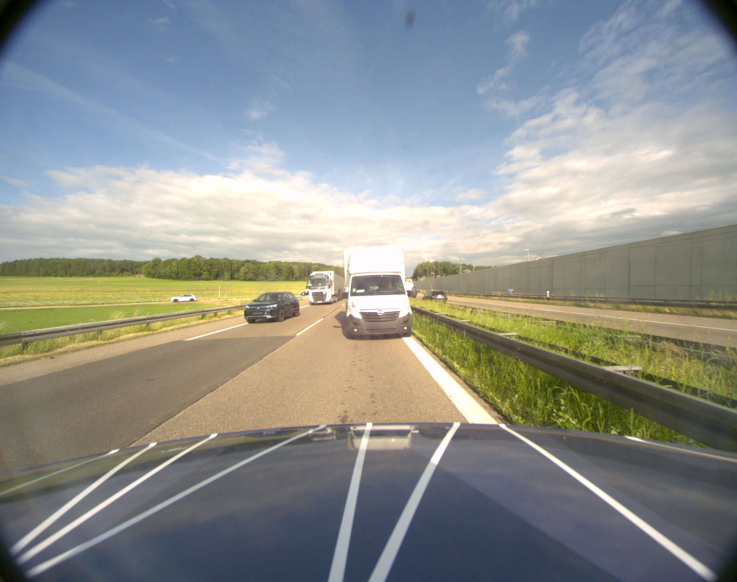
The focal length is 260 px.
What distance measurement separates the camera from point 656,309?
55.1ft

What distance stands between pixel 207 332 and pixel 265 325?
2.73 metres

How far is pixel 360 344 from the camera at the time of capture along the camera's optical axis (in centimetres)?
790

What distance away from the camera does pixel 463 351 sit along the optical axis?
5.14m

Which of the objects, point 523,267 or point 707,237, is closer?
point 707,237

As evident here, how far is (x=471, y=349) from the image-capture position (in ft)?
17.0

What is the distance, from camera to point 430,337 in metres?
7.25

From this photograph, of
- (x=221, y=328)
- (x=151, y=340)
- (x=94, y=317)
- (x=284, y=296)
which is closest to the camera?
(x=151, y=340)

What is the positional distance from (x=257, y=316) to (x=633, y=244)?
107 feet

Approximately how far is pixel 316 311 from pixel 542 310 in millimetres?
17190

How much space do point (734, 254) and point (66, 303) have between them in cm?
9226

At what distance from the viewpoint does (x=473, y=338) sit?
5044 millimetres

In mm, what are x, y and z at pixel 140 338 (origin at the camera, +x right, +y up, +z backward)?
(-9129, -1755, -10309)

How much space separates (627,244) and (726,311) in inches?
541

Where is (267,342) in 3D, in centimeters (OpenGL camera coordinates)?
(-345, -165, -871)

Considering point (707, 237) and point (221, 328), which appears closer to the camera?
point (221, 328)

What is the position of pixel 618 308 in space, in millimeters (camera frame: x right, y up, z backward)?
(18573, -1075, -19339)

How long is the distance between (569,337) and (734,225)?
82.4ft

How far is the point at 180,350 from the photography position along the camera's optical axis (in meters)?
8.11

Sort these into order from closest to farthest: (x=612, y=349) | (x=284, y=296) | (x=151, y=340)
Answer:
(x=612, y=349)
(x=151, y=340)
(x=284, y=296)

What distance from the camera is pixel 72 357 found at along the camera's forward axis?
767cm

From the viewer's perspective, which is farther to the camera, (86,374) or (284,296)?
(284,296)

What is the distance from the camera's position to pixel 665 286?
70.8ft
